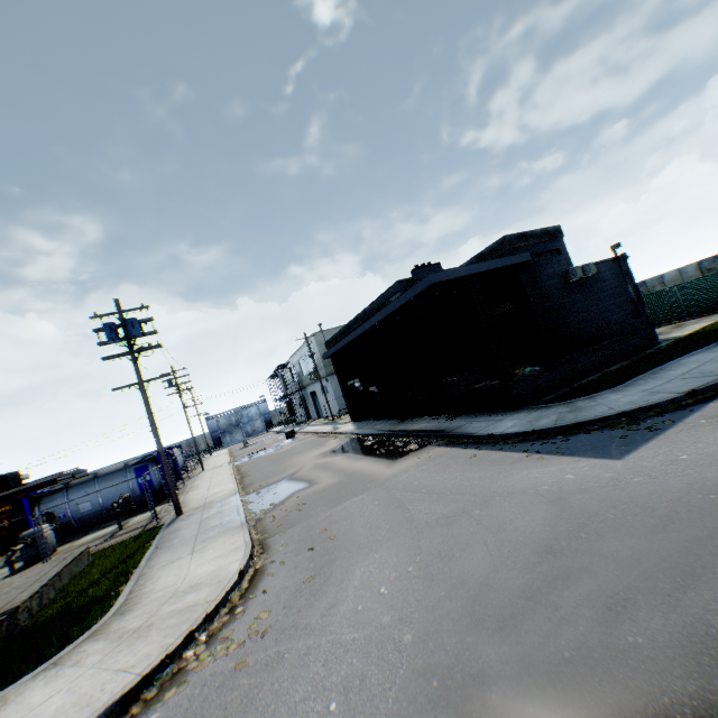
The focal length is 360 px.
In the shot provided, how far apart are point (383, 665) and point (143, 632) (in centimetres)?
478

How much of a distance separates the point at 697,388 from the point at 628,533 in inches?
264

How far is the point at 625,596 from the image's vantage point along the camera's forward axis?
385 centimetres

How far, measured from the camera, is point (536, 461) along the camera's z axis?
843cm

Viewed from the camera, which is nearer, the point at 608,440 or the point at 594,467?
the point at 594,467

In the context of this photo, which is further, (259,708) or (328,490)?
(328,490)

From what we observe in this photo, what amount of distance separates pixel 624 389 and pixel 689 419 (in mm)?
3601

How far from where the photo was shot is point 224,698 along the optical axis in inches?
171

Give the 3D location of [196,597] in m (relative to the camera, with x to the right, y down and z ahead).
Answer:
(-3.11, 4.57, 6.89)

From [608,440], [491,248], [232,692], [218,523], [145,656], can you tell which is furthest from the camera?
[491,248]

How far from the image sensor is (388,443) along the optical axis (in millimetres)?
16656

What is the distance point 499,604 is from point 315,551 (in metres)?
4.35

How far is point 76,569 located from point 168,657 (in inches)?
360

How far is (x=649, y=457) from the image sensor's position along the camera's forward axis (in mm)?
6781

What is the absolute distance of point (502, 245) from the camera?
16656mm

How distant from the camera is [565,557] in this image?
4.79 metres

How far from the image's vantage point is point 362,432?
21812 mm

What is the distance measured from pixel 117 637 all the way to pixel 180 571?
7.36ft

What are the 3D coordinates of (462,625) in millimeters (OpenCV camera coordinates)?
(1217, 3125, 4211)

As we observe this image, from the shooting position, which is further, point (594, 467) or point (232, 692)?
point (594, 467)

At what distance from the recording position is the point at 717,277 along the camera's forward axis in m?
21.2

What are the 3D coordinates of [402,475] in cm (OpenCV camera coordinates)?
(132, 356, 1101)

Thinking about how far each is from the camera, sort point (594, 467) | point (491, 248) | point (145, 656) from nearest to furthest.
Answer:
point (145, 656) < point (594, 467) < point (491, 248)
